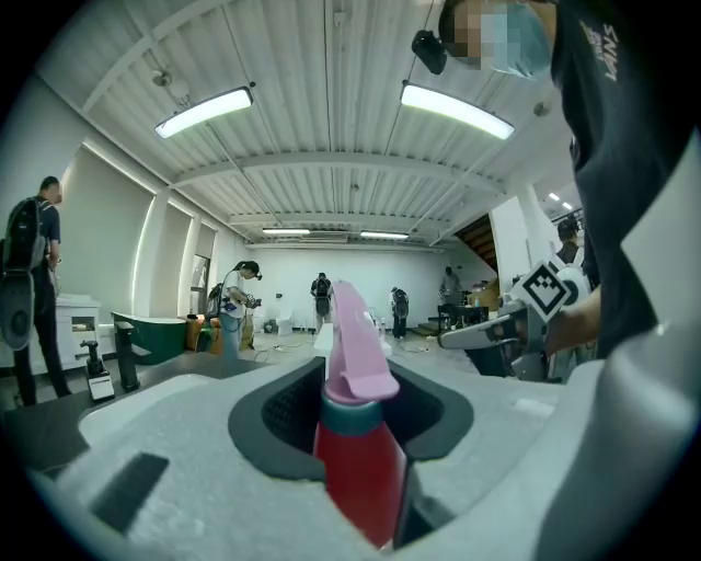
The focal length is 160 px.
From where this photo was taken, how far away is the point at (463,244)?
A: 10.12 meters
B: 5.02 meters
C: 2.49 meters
B
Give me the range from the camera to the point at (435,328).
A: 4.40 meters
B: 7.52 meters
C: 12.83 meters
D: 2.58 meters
A
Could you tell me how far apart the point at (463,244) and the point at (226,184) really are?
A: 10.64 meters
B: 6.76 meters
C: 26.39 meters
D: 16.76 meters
B
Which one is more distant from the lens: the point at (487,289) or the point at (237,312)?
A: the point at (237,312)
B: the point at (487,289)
B
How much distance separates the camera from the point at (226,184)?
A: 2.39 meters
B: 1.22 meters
A
